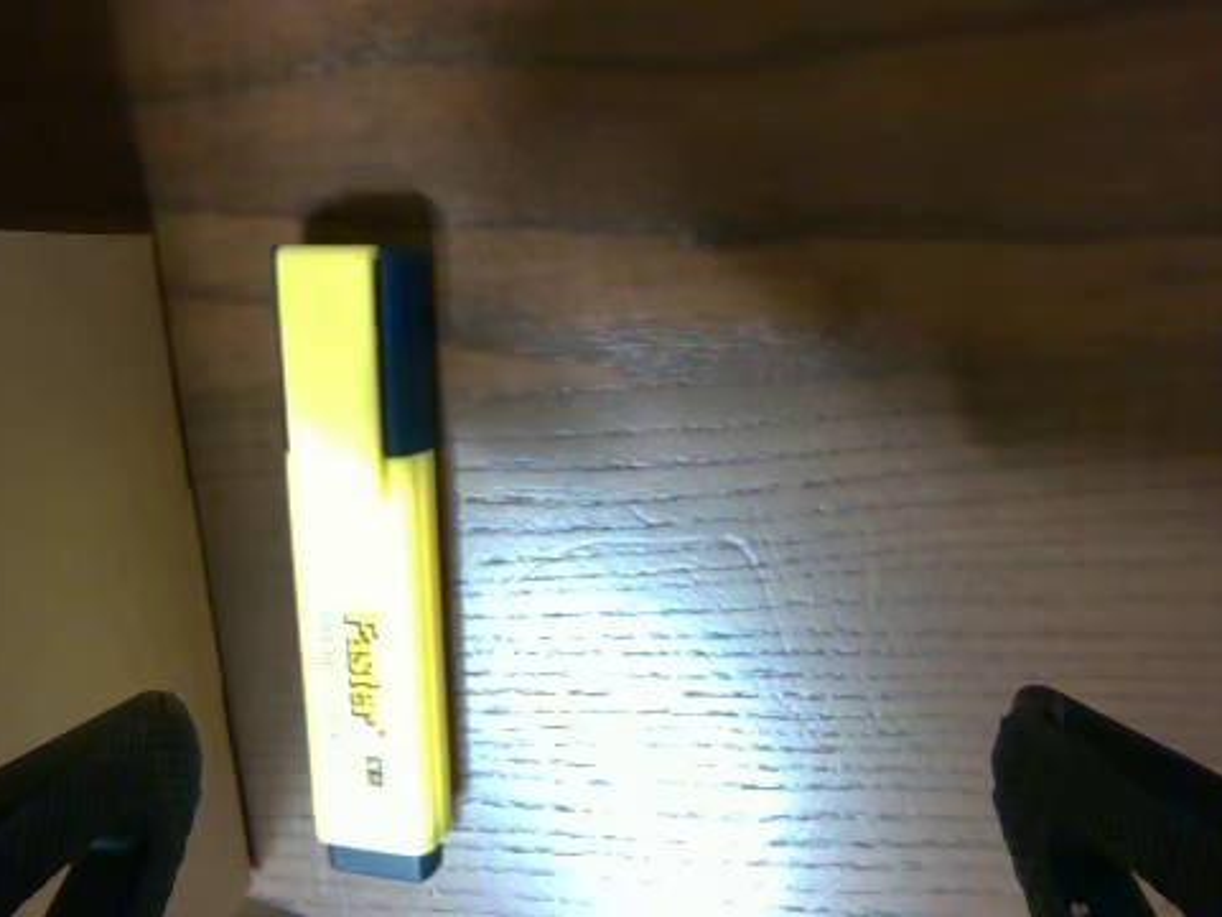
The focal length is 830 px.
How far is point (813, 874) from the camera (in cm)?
15.2
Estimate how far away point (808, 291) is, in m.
0.128
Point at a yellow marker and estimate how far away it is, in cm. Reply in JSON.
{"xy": [355, 289], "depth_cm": 12.5}
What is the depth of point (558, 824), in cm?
15.9
